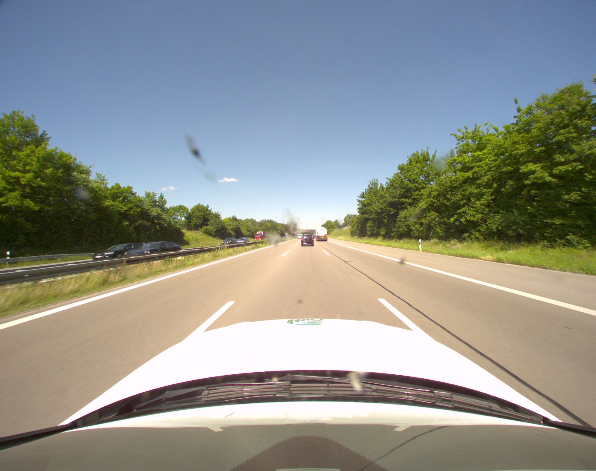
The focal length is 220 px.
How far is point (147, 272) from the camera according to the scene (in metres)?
9.21

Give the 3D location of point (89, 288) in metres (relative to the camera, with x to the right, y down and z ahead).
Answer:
(-6.53, 1.64, 6.84)

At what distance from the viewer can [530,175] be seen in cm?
1244

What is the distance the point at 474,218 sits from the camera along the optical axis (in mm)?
17769

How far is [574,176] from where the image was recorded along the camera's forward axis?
38.2ft

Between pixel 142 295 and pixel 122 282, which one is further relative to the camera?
pixel 122 282

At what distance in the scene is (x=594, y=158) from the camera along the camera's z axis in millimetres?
10900

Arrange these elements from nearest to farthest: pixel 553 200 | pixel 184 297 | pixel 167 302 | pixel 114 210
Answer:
1. pixel 167 302
2. pixel 184 297
3. pixel 553 200
4. pixel 114 210

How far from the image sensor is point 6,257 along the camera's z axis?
2151 centimetres

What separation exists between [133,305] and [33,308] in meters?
2.26

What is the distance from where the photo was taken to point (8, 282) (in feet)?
18.0

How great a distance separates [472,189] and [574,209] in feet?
23.2

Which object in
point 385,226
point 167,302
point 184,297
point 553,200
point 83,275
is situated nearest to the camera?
point 167,302

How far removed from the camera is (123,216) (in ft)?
135

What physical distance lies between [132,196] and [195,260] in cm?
3656

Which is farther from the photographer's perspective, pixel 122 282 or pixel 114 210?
pixel 114 210

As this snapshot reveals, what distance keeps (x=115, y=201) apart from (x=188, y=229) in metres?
41.1

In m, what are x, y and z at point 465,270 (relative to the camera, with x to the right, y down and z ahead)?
(6.55, 1.44, 8.95)

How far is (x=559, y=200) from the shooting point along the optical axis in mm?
12350

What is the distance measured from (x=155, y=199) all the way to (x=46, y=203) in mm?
19880

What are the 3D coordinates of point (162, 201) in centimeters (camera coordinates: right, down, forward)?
(-2878, -660, 4605)

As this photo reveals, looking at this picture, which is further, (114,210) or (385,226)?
(385,226)

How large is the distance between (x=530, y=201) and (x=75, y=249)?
151 ft
